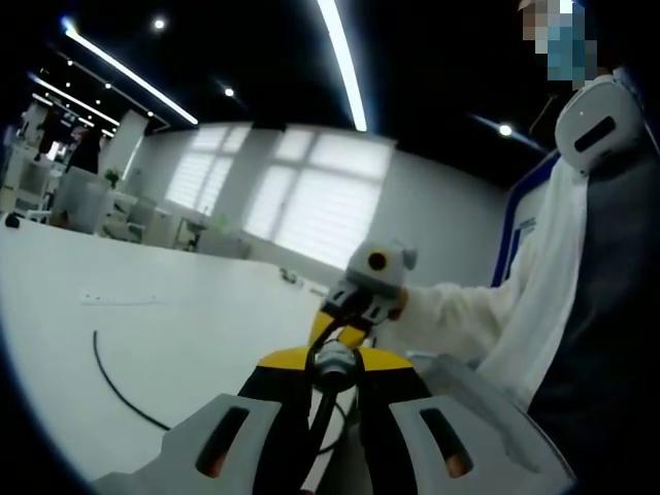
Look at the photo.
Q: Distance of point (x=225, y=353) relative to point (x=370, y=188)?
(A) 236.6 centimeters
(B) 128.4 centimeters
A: (A) 236.6 centimeters
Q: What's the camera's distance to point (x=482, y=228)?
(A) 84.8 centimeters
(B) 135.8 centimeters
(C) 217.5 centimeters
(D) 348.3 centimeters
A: (C) 217.5 centimeters
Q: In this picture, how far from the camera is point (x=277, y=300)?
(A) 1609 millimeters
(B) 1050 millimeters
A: (B) 1050 millimeters
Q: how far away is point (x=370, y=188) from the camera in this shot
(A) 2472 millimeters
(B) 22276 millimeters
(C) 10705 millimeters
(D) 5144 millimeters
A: (A) 2472 millimeters
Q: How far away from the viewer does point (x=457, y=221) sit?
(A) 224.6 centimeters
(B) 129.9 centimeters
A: (A) 224.6 centimeters
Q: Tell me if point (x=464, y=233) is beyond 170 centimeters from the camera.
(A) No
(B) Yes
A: (B) Yes
